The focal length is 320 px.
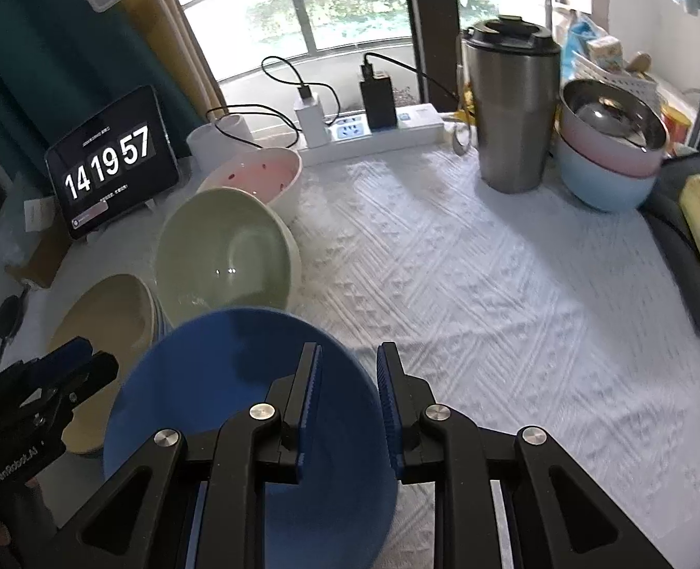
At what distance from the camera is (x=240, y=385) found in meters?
0.187

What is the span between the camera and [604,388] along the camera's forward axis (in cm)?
16.5

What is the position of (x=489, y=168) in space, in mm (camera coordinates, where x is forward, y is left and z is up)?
(287, -142, 116)

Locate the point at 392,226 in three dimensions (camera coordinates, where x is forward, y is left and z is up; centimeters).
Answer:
(29.6, -4.0, 5.4)

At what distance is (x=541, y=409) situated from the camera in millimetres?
174

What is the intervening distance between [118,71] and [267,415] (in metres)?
0.525

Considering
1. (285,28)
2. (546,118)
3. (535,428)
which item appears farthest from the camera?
(285,28)

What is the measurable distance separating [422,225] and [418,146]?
0.139 metres

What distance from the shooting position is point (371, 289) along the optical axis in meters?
0.261

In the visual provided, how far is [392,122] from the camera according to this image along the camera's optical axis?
353 mm

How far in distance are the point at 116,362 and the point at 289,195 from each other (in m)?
0.199

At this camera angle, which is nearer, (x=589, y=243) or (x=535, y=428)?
(x=535, y=428)

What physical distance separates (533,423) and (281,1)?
2.051 meters

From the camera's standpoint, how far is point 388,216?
306 millimetres

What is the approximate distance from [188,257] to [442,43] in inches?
18.30

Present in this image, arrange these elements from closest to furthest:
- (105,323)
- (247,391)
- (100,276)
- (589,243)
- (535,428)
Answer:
(535,428) < (247,391) < (589,243) < (105,323) < (100,276)

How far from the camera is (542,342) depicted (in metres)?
0.200

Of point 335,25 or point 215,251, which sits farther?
point 335,25

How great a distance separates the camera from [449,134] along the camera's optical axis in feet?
1.193

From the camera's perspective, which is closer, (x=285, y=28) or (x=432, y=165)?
(x=432, y=165)

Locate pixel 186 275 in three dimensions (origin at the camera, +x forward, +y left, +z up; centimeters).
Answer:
(24.2, 13.7, 0.6)

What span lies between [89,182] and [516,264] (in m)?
0.597

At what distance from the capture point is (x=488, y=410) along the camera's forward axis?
0.607 feet
